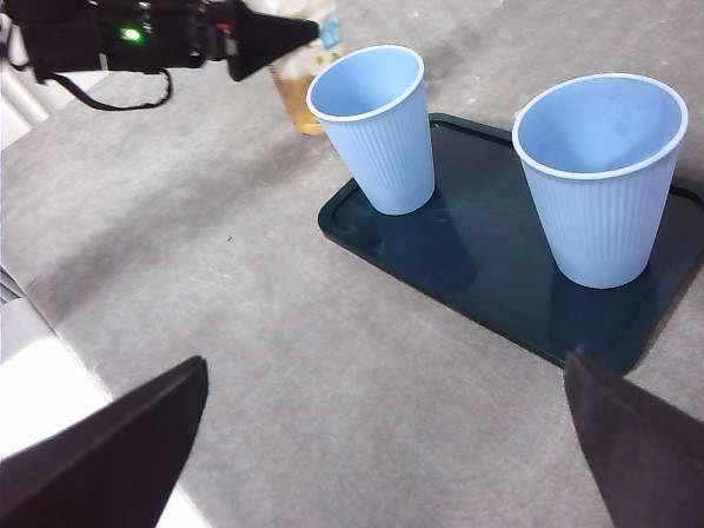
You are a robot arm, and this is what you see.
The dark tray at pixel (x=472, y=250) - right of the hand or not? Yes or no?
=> Yes.
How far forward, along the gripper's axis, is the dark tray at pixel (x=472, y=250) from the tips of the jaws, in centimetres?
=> Along the tool axis, the dark tray at pixel (x=472, y=250) sits beyond the tool tip by 24.9 centimetres.
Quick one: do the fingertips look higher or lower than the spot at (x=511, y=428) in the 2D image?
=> The fingertips are higher in the 2D image.
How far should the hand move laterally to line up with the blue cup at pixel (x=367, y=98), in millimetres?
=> Seen from the wrist camera, the blue cup at pixel (x=367, y=98) is offset from the fingertips by 14 millimetres to the left.
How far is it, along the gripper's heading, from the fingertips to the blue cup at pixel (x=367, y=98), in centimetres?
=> Moving straight along its axis, the tool tip reaches the level of the blue cup at pixel (x=367, y=98) after 31.5 centimetres.
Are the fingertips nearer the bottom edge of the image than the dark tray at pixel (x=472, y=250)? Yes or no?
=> Yes.
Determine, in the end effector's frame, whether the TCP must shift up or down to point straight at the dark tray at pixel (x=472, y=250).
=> For pointing at the dark tray at pixel (x=472, y=250), the required vertical shift in the gripper's own frame is down.
